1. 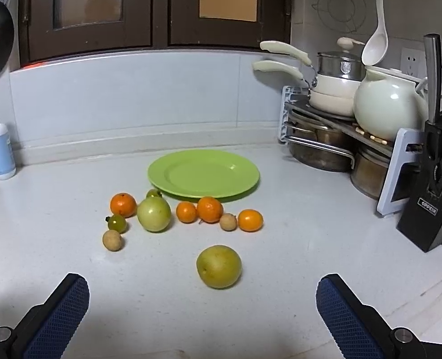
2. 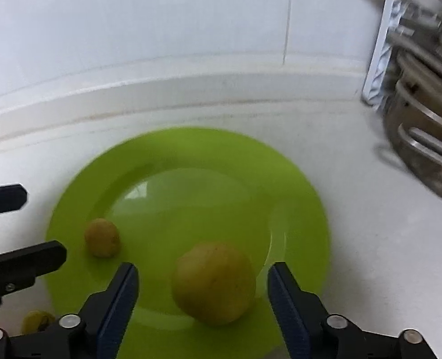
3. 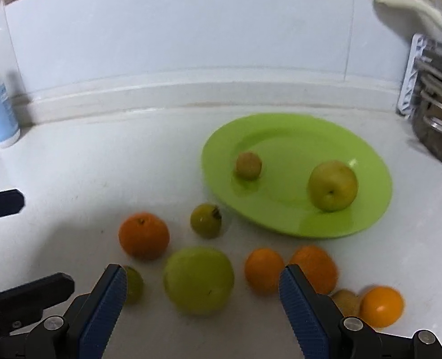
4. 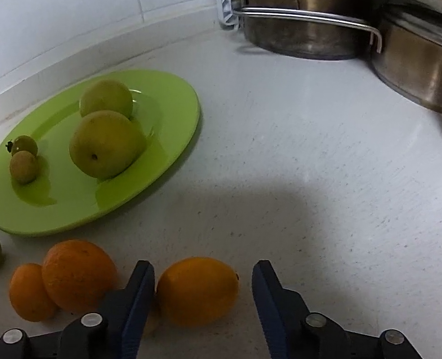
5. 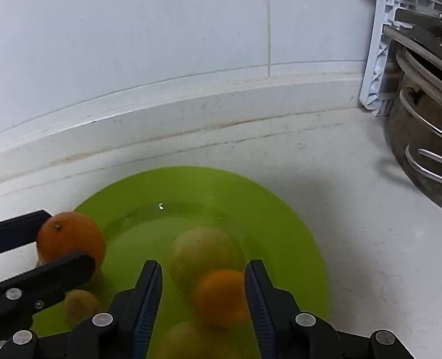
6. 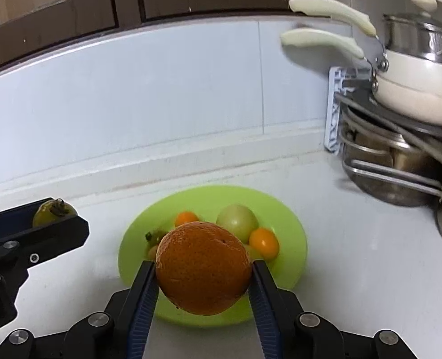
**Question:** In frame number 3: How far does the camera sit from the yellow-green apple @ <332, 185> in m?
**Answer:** Somewhere near 0.234m.

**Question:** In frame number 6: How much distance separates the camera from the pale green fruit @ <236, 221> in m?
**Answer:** Maybe 0.306m.

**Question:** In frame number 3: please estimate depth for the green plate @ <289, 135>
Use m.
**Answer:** Around 0.361m.

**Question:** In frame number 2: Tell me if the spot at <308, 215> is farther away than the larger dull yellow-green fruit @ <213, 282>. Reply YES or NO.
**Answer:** YES

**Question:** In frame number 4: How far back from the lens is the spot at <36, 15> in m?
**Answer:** About 0.264m from the camera.

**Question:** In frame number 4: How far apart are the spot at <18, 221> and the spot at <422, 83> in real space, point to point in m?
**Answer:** It's about 0.387m.

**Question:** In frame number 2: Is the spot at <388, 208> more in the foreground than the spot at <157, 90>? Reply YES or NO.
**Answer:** YES

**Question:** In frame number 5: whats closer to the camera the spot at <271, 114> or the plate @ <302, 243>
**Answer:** The plate @ <302, 243>.

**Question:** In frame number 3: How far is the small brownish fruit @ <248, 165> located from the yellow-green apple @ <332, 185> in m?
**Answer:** Around 0.089m.

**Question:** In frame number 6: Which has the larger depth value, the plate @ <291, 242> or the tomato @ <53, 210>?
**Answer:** The more distant is the plate.

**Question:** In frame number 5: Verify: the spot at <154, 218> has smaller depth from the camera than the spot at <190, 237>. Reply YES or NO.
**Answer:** NO

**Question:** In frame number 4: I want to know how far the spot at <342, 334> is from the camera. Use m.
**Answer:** 0.068m or so.

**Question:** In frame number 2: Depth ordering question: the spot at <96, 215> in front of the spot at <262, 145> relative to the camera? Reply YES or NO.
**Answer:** YES

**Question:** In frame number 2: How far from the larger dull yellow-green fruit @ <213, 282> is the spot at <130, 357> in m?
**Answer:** 0.070m or so.

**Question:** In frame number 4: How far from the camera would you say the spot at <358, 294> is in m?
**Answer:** I'd say 0.124m.

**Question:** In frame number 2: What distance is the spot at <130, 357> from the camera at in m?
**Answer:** About 0.131m from the camera.

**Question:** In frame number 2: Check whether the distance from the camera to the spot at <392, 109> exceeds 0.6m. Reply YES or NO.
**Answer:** NO

